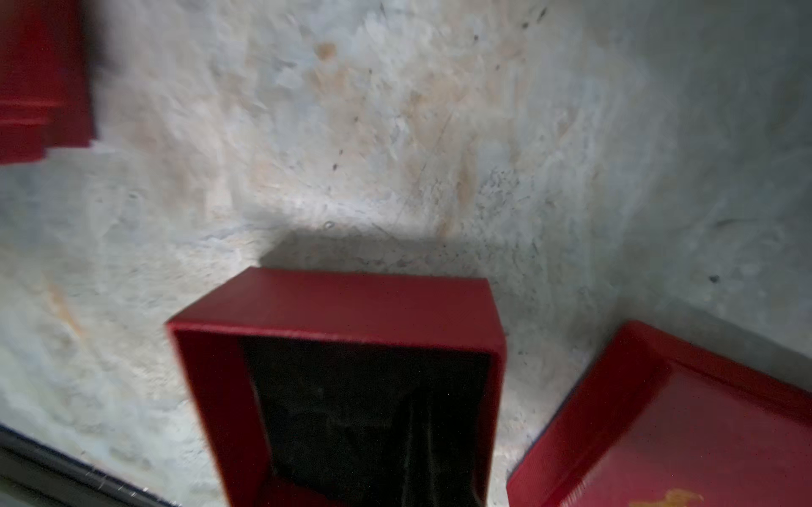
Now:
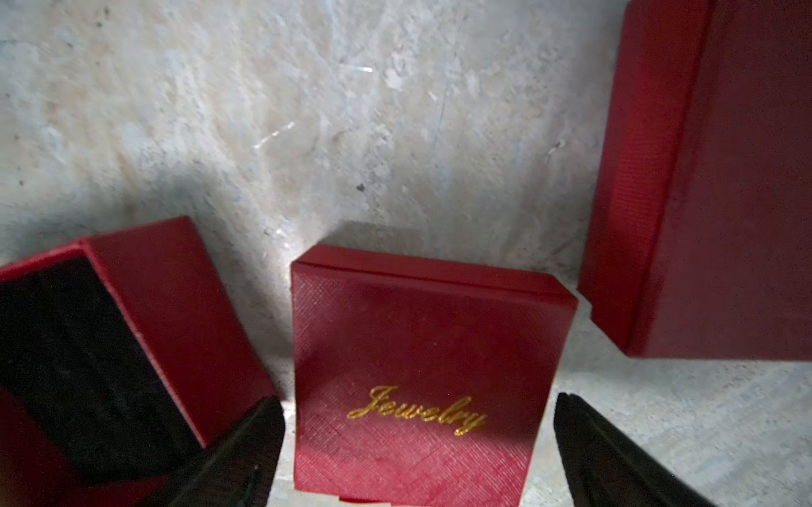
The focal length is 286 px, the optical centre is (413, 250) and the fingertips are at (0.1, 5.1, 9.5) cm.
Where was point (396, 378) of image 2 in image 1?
[702, 490]
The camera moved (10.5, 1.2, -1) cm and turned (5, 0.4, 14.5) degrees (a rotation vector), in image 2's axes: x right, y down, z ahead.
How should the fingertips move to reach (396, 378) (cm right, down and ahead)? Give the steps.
Match in image 1: (702, 490)
Lens distortion: small
Corrected for the turn = (702, 490) rotated by (-5, -0.4, -14.5) degrees = (775, 445)
Parallax in x = 775 - 396 = 379 px
Pixels from centre = 775 - 413 = 362 px
Depth = (focal length * move right - pixels from centre * move ahead) / parallax = (286 * 10.5 - 362 * (-1)) / 379 = (3003 - (-362)) / 379 = 3365 / 379 = 8.9 cm
Right of the camera ~ -0.5 cm
Down from the camera ~ 3.7 cm
Offset = (right, down, depth) - fingertips = (-0.5, 3.7, 8.9) - (0.1, 5.1, 9.5) = (-0.6, -1.4, -0.6) cm
Would the fingertips close on that exact spot? maybe
